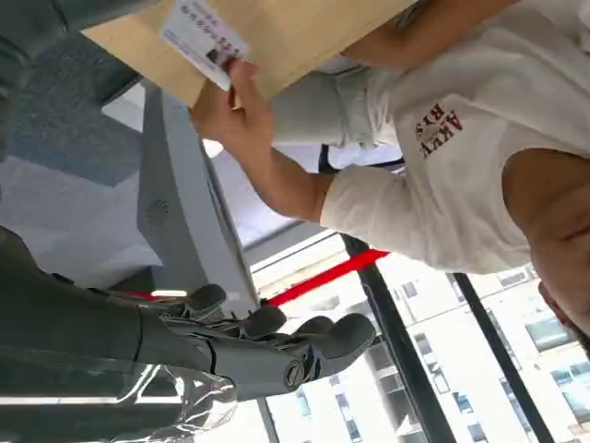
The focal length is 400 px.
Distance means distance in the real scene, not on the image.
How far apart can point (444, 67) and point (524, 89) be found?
0.406 feet

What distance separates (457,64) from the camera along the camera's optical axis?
60.5cm

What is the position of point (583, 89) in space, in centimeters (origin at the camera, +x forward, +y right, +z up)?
(49.4, 34.1, 15.6)

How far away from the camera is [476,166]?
0.639 metres

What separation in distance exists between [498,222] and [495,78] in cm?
21.8

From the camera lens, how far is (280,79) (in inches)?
21.27

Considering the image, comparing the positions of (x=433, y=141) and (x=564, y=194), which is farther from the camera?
(x=433, y=141)

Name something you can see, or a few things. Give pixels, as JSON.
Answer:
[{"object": "white printed card", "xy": [202, 39]}]

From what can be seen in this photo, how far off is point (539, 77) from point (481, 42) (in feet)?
0.311

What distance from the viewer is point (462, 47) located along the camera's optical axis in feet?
1.951

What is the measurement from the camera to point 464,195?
0.667m

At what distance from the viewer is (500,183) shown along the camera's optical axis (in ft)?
2.027

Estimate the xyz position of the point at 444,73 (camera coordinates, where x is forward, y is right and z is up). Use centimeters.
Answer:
(62.6, 22.8, 22.7)

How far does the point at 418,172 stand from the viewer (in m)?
0.702

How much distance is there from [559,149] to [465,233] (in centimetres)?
20.3

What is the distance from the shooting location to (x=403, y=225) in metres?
0.713
